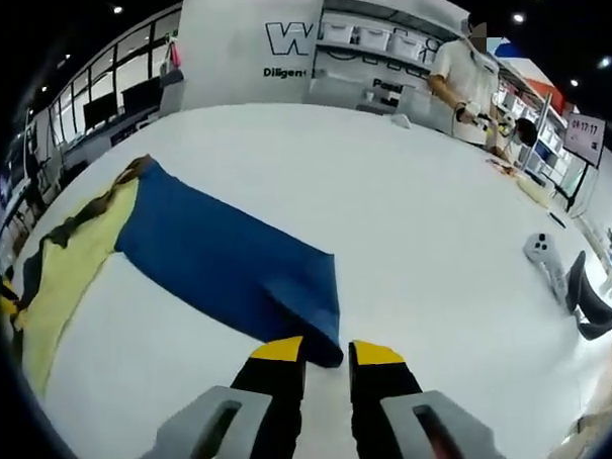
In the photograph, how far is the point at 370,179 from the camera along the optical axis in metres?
0.32

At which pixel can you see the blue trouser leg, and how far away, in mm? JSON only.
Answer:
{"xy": [230, 259], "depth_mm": 181}

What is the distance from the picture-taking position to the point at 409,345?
0.428 feet

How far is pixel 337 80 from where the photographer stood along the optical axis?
1.49 meters

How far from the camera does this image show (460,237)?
231 mm

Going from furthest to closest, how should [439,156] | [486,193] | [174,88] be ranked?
[174,88] → [439,156] → [486,193]

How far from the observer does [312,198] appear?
263 mm

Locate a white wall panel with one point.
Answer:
[240, 52]

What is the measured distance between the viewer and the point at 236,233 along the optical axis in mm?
206

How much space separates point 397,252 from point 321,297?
9.9 cm

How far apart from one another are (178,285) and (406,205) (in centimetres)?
28.5

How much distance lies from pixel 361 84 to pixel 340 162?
157.3cm

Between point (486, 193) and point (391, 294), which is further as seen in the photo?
point (486, 193)

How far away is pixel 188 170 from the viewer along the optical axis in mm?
317

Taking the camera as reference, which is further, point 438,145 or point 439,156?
point 438,145

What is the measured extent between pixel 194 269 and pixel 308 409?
0.473 feet

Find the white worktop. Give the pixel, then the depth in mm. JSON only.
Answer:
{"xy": [412, 221], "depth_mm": 244}

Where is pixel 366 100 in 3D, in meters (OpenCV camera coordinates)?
(0.538, -1.222, 1.684)

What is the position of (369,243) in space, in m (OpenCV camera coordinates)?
(0.065, 0.014, 0.212)

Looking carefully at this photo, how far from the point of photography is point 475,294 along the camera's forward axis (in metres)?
0.16
